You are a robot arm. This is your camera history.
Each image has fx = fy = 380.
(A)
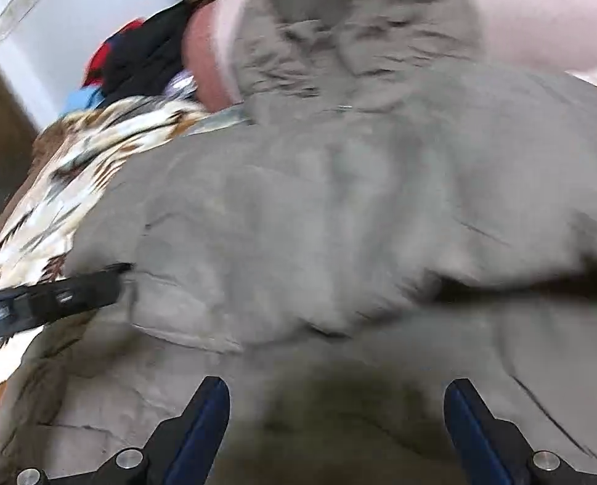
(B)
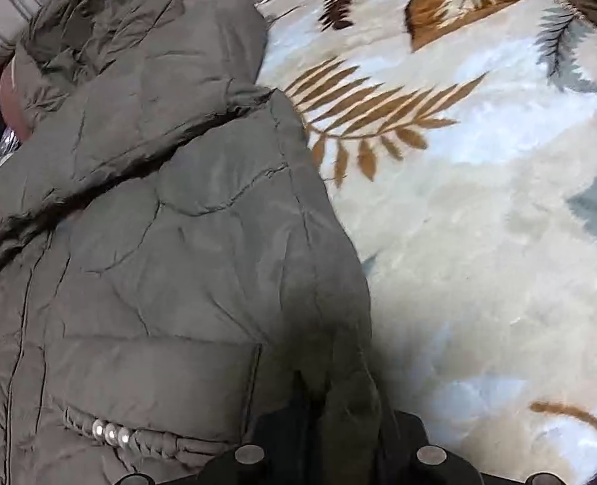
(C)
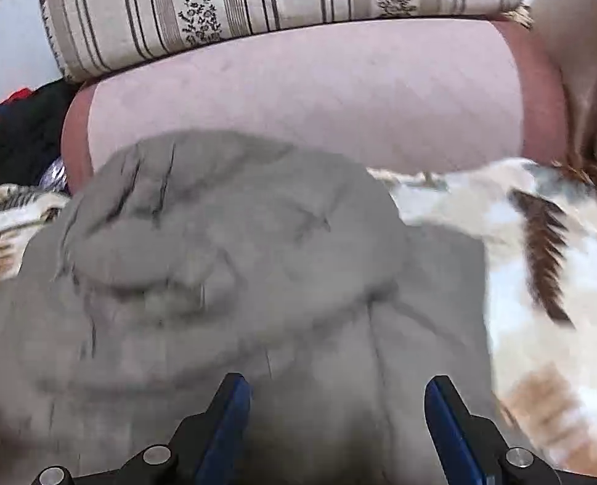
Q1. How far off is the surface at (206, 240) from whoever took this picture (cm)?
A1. 23.0

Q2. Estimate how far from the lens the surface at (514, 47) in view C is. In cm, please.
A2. 43.7

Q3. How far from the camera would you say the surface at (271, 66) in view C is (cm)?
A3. 46.9

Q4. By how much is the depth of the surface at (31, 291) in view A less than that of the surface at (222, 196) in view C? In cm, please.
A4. 12.4

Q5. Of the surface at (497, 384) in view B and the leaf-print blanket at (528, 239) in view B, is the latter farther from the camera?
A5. Yes

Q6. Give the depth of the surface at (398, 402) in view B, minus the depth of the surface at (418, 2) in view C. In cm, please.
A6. -32.5

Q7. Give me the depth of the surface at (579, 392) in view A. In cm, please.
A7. 11.8

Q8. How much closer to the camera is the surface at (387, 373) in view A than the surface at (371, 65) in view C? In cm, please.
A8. 28.2

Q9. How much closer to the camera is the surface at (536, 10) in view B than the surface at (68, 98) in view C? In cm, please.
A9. 36.1

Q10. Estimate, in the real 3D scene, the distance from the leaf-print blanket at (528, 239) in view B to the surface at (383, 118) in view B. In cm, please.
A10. 12.2

